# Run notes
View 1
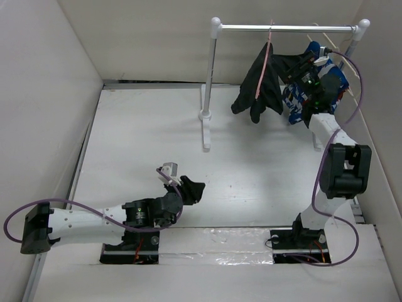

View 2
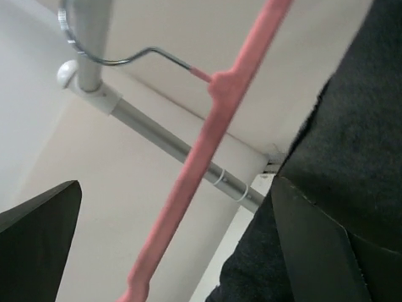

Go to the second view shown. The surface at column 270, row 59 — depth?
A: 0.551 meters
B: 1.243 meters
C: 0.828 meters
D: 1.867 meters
A
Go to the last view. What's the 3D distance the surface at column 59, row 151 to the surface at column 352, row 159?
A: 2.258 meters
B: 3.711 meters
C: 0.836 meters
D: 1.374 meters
C
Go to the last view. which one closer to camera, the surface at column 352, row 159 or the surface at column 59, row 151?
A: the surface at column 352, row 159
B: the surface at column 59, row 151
A
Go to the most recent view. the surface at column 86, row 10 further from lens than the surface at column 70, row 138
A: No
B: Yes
A
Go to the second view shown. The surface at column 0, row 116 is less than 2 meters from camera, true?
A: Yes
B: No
A
